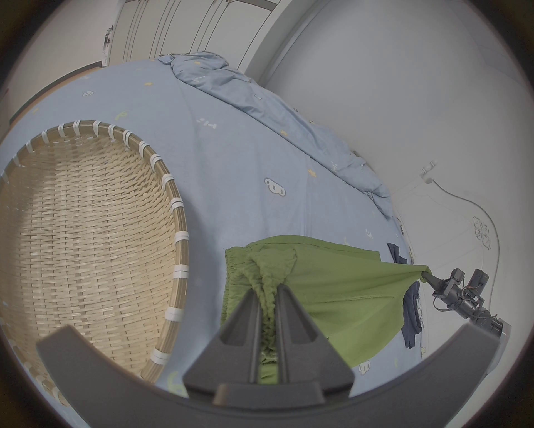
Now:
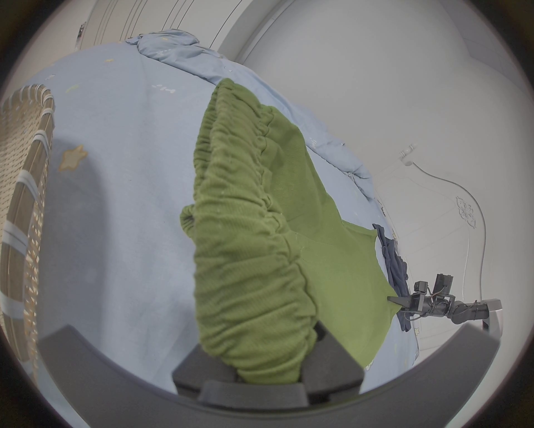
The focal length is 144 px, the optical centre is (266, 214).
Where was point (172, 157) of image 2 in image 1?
[226, 195]
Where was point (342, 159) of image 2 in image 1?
[362, 180]
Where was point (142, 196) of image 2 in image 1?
[210, 227]
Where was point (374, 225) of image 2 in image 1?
[388, 244]
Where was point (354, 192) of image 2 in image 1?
[371, 212]
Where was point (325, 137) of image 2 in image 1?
[346, 160]
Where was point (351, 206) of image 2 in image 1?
[366, 227]
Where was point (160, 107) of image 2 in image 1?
[209, 146]
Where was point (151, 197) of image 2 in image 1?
[216, 228]
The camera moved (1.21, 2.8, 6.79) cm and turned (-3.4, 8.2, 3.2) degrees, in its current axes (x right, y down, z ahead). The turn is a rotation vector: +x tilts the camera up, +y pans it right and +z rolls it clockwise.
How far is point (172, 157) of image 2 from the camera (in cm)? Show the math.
In image 1: (226, 195)
Lens distortion: too large to triangulate
Depth ≈ 14.0 cm
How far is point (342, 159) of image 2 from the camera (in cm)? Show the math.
In image 1: (362, 180)
Lens distortion: too large to triangulate
Depth ≈ 59.3 cm
